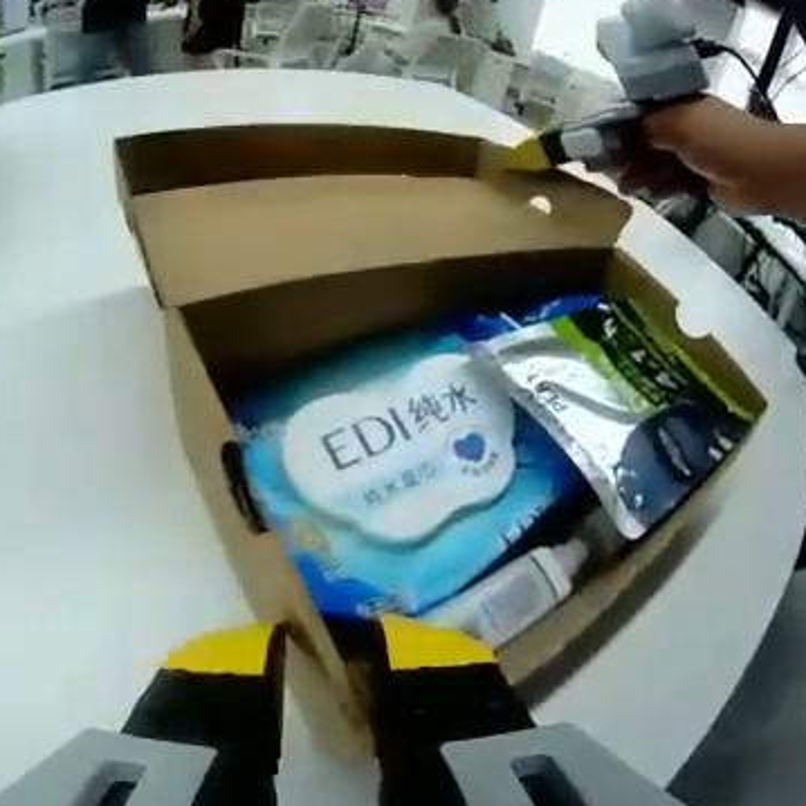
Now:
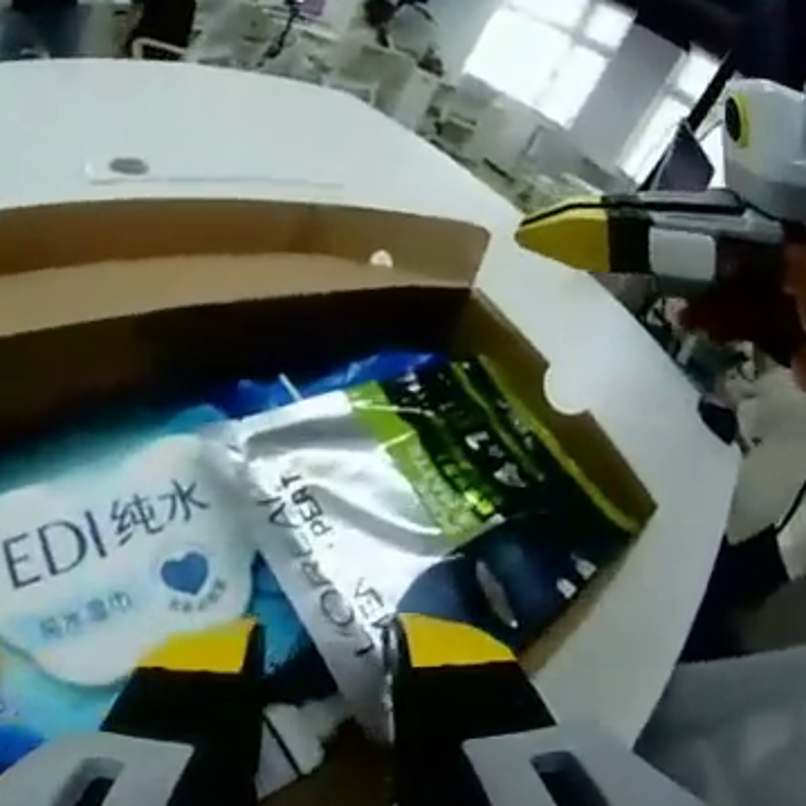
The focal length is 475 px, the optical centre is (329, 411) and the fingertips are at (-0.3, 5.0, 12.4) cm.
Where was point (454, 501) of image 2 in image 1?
[636, 393]
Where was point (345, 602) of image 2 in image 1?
[588, 453]
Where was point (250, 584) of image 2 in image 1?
[513, 454]
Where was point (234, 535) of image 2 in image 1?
[498, 420]
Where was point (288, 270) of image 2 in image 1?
[490, 229]
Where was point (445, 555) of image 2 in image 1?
[639, 425]
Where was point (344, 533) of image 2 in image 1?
[575, 410]
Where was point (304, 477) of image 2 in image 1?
[540, 375]
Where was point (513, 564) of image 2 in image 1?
[681, 434]
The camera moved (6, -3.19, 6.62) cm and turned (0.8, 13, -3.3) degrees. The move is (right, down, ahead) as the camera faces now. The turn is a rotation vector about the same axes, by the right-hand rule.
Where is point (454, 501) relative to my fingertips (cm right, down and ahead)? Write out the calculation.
In image 1: (636, 393)
Lens distortion: significant, but it mostly cancels in the depth
Corrected for the turn = (636, 393) rotated by (-0.8, -13, 3.3) degrees = (501, 414)
Disparity in y = 414 - 501 = -87 px
Pixels from centre = 414 - 411 = 3 px
Depth = (focal length * move down - pixels from centre * move ahead) / disparity = (475 * (-3.19) - 3 * 6.62) / (-87) = (-1515.25 - 19.86) / (-87) = -1535.11 / (-87) = 17.6 cm
Right of the camera: about 4.8 cm
Down from the camera: about 3.5 cm
Offset = (right, down, depth) - fingertips = (4.8, 3.5, 17.6) - (-0.3, 5.0, 12.4) = (5.1, -1.5, 5.2) cm
Between the fingers? no
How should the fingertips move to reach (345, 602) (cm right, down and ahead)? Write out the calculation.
In image 1: (588, 453)
Lens distortion: significant, but it mostly cancels in the depth
Corrected for the turn = (588, 453) rotated by (-0.8, -13, 3.3) degrees = (459, 466)
Disparity in y = 466 - 602 = -136 px
Pixels from centre = 466 - 411 = 55 px
Depth = (focal length * move down - pixels from centre * move ahead) / disparity = (475 * (-3.19) - 55 * 6.62) / (-136) = (-1515.25 - 364.1) / (-136) = -1879.35 / (-136) = 13.8 cm
Right of the camera: about 0.5 cm
Down from the camera: about 5.9 cm
Offset = (right, down, depth) - fingertips = (0.5, 5.9, 13.8) - (-0.3, 5.0, 12.4) = (0.8, 0.9, 1.4) cm
Between the fingers? maybe
